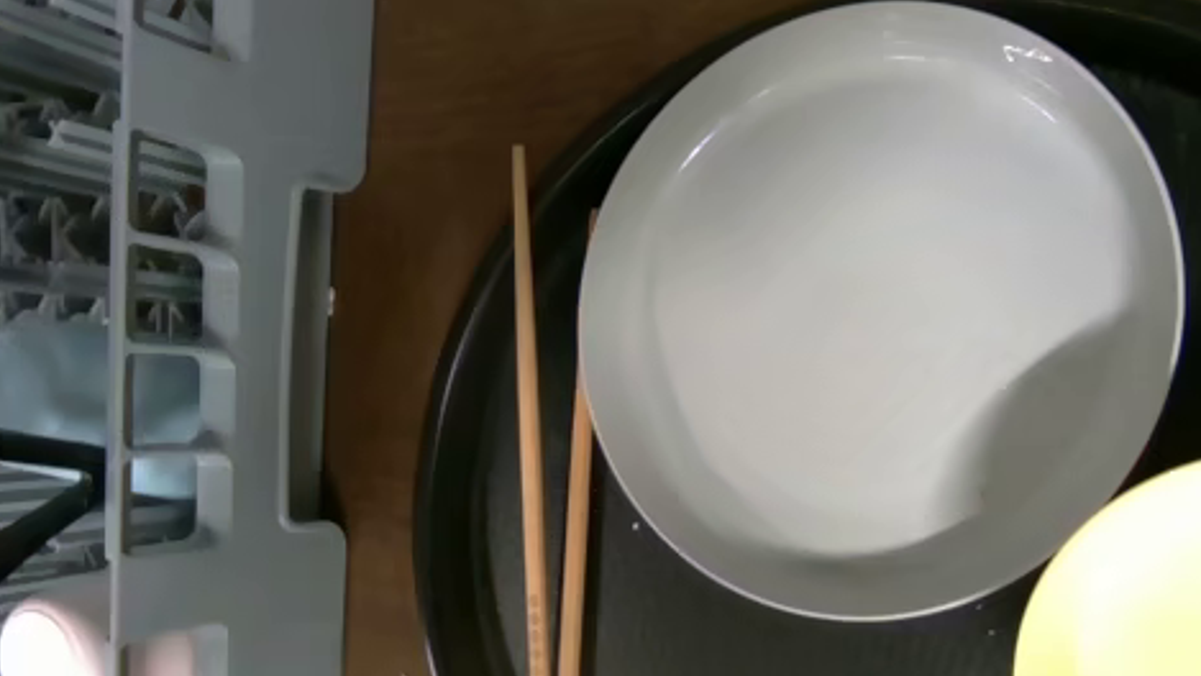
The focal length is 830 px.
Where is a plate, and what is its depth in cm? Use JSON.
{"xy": [887, 275], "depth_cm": 26.7}
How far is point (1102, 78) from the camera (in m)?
0.236
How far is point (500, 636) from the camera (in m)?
0.347
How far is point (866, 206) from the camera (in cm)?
26.9
